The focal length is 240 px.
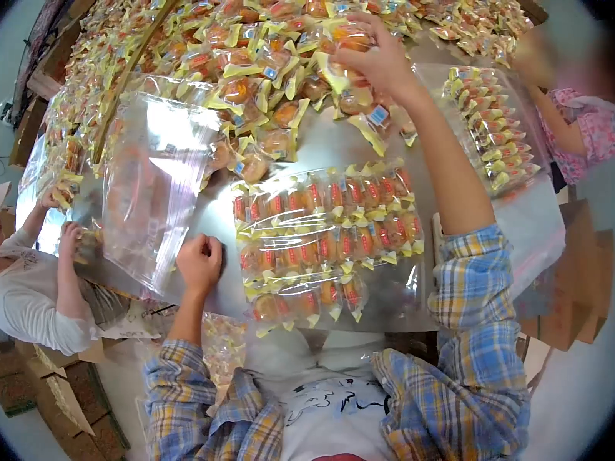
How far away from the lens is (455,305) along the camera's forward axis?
23.0cm

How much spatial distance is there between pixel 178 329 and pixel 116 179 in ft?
1.12

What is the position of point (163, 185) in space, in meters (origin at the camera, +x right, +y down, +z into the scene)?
(-0.285, -0.090, 0.401)

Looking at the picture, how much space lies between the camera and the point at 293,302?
1.356 ft

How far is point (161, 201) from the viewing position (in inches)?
16.57

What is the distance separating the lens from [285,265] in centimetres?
40.8

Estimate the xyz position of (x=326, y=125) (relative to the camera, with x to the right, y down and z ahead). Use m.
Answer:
(0.044, -0.235, 0.492)

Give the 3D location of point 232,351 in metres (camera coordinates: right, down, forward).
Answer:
(-0.393, 0.649, 1.098)

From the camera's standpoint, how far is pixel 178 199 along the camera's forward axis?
43.2cm

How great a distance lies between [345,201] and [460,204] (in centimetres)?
20.9

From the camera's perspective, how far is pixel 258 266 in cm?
41.2

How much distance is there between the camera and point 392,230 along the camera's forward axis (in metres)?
0.40

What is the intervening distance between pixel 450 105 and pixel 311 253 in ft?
1.83

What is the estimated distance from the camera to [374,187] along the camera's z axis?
1.363 ft

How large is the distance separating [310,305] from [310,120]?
0.39 metres

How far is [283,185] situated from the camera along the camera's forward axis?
0.41 meters

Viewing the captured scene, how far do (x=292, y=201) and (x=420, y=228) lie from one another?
9.44 inches

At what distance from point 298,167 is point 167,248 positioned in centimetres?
33.4
